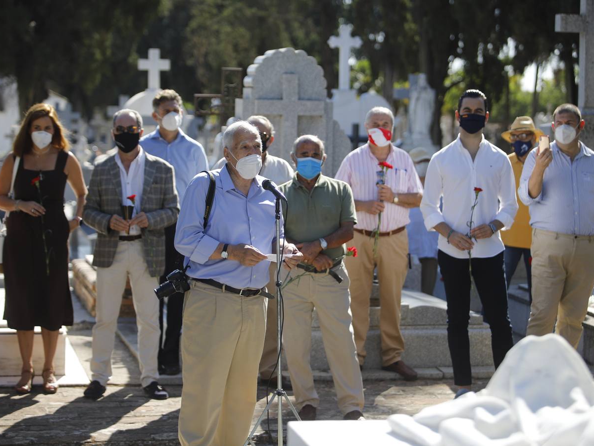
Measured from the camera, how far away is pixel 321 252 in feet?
19.2

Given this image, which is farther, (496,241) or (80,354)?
(80,354)

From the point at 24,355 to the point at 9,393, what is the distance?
0.29 metres

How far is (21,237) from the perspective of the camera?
652 cm

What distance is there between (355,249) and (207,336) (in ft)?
5.09

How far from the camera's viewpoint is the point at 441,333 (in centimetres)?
740

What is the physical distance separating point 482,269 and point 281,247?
189 centimetres

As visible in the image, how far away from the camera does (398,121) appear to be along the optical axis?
2527 cm

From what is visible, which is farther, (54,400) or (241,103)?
(241,103)

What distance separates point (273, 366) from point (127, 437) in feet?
5.15

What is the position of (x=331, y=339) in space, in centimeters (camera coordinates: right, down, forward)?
(23, 78, 593)

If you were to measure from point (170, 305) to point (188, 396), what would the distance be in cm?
237

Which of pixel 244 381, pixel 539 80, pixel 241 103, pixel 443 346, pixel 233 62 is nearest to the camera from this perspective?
pixel 244 381

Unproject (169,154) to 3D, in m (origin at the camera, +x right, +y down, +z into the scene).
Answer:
(-1.05, -0.56, 7.19)

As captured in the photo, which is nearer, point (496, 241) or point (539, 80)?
point (496, 241)

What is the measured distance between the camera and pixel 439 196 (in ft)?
20.8

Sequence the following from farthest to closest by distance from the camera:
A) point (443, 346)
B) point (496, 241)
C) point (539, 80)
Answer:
point (539, 80) > point (443, 346) > point (496, 241)

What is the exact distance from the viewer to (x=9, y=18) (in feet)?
99.4

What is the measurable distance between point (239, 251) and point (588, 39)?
5636mm

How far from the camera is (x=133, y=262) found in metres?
6.51

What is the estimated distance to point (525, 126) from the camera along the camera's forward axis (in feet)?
26.9

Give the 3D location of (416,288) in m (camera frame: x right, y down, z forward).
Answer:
(1.36, 0.75, 10.06)

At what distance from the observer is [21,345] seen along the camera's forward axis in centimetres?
658
